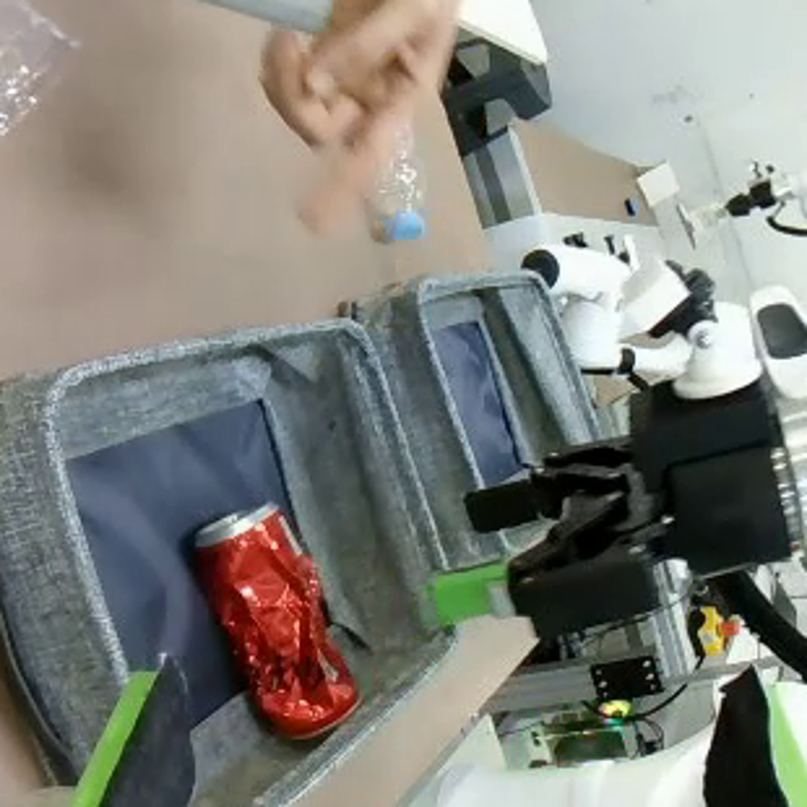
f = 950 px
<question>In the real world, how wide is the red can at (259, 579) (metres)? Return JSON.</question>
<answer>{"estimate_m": 0.055}</answer>
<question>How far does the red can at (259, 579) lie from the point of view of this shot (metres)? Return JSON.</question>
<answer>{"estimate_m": 0.502}</answer>
